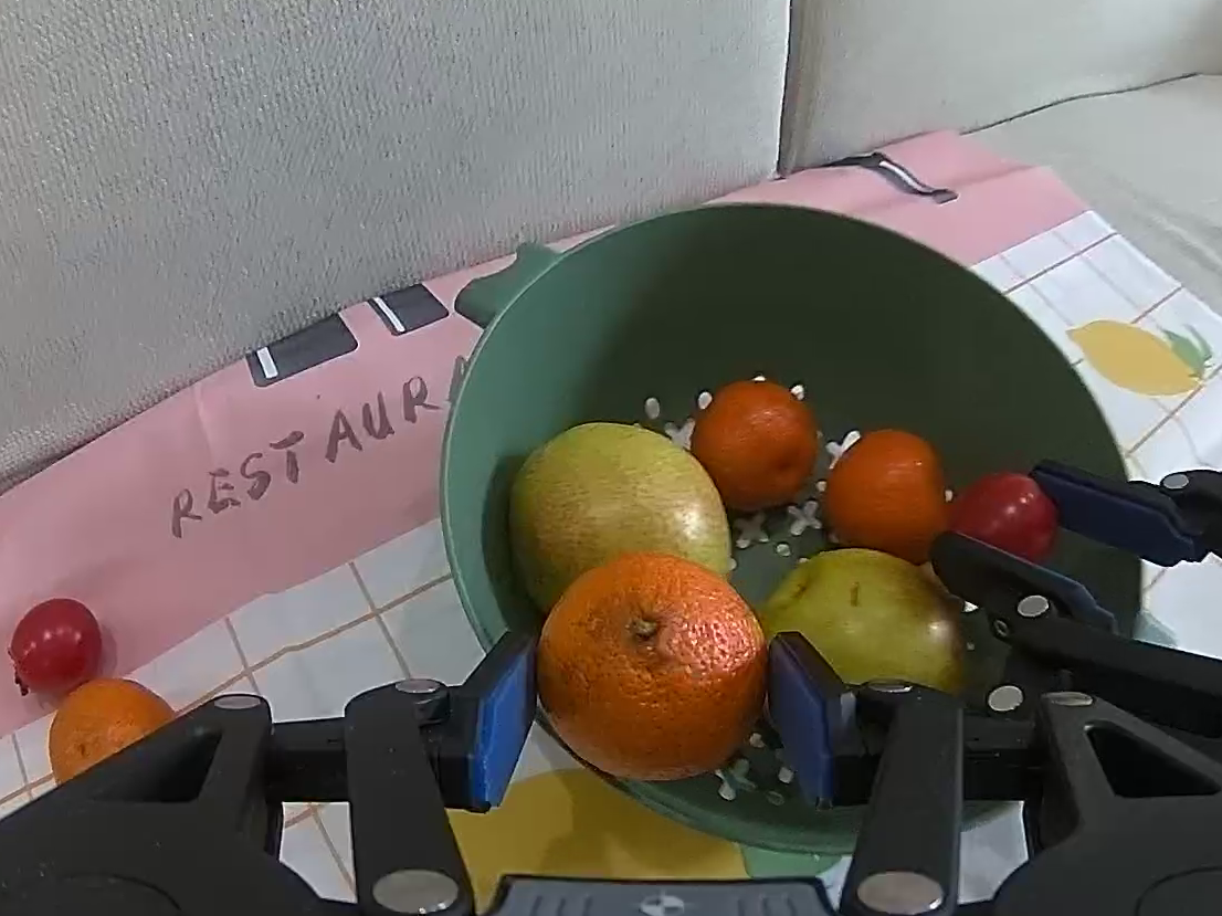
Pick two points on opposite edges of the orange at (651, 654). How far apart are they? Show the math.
Actual span ≈ 4.0 cm
Opposite edges: (651, 553), (651, 779)
Apparent span = 779 − 553 = 226 px
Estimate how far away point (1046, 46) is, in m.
0.498
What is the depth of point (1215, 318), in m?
0.371
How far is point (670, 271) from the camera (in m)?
0.262
